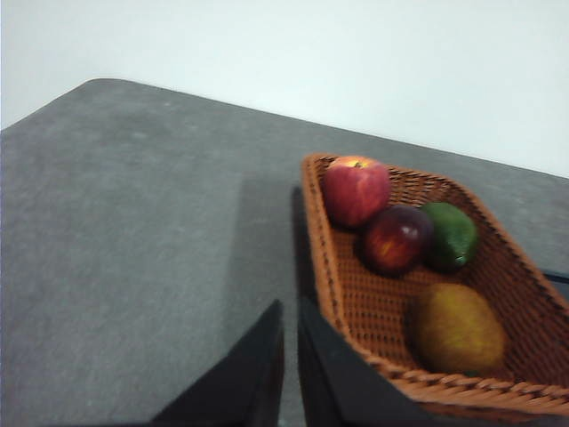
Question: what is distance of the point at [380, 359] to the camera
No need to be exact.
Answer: Around 8 in.

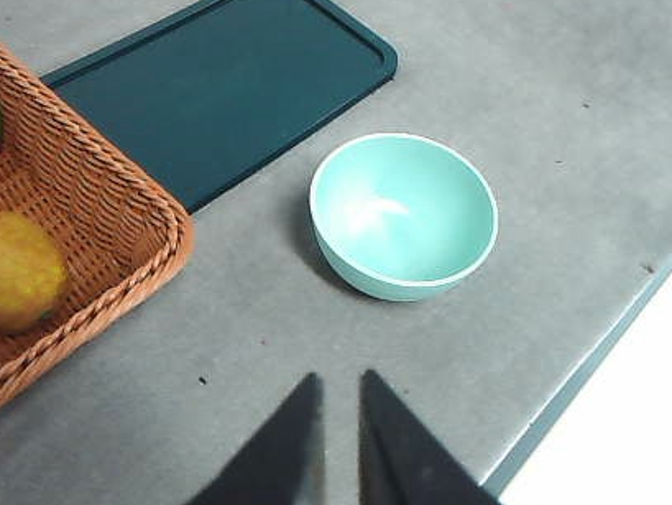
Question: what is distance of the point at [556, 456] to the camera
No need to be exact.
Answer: Around 18 in.

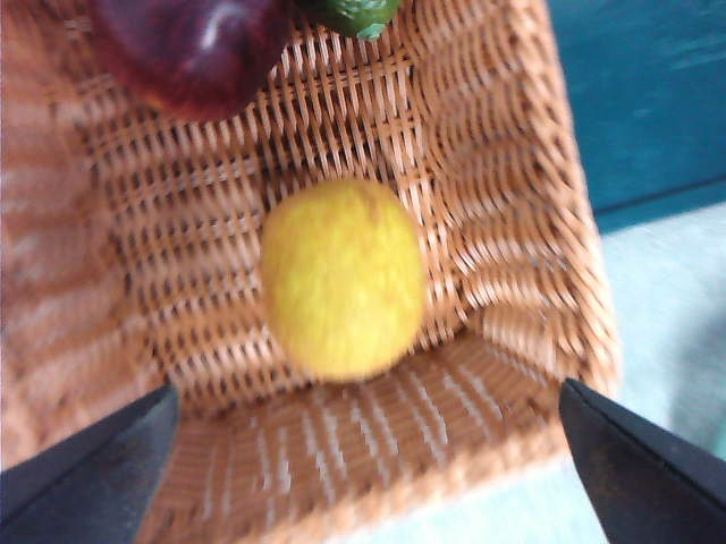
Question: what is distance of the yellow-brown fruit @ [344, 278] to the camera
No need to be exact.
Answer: Around 6 in.

